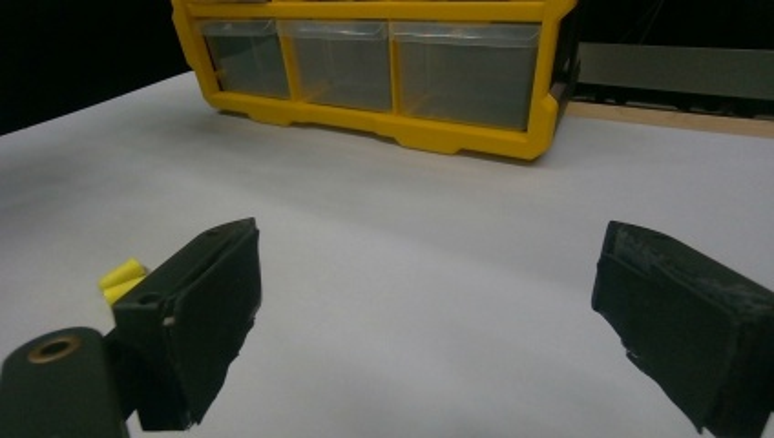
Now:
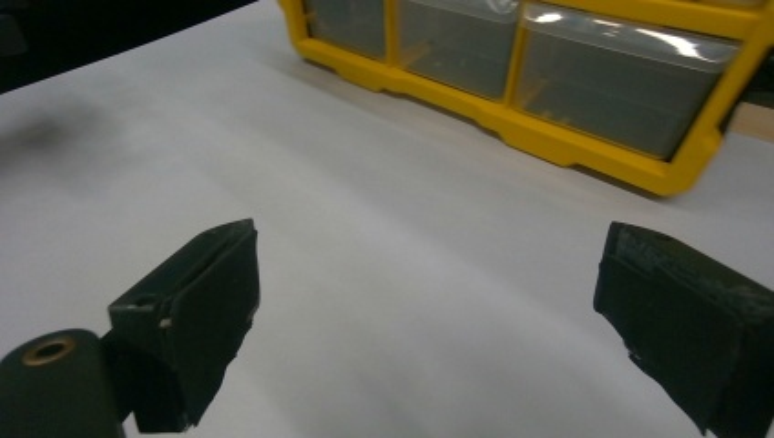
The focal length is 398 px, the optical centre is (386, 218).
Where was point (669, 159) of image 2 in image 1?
[526, 128]
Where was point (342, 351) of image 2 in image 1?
[261, 314]
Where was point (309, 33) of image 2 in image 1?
[220, 88]
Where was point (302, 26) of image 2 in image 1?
[212, 82]
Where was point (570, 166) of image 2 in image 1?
[457, 153]
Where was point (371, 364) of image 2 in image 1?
[290, 318]
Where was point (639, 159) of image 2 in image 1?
[506, 133]
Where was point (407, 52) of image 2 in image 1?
[308, 85]
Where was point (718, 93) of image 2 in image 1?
[540, 64]
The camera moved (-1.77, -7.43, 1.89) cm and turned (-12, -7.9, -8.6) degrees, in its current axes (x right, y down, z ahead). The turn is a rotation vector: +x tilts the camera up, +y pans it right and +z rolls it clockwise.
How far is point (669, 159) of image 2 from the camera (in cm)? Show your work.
In image 1: (526, 128)
Lens distortion: small
Without the rotation = (526, 128) rotated by (12, 7.9, 8.6) degrees = (625, 56)
Shift in y = 56 - 159 = -103 px
Pixels from centre = 56 - 218 = -162 px
Depth = (focal length * move down - pixels from centre * move ahead) / shift = (398 * (-7.43) - (-162) * 1.89) / (-103) = (-2957.14 - (-306.18)) / (-103) = -2650.96 / (-103) = 25.7 cm
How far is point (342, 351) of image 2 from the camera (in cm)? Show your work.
In image 1: (261, 314)
Lens distortion: small
Without the rotation = (261, 314) rotated by (12, 7.9, 8.6) degrees = (315, 213)
Shift in y = 213 - 351 = -138 px
Pixels from centre = 213 - 218 = -5 px
Depth = (focal length * move down - pixels from centre * move ahead) / shift = (398 * (-7.43) - (-5) * 1.89) / (-138) = (-2957.14 - (-9.45)) / (-138) = -2947.69 / (-138) = 21.4 cm
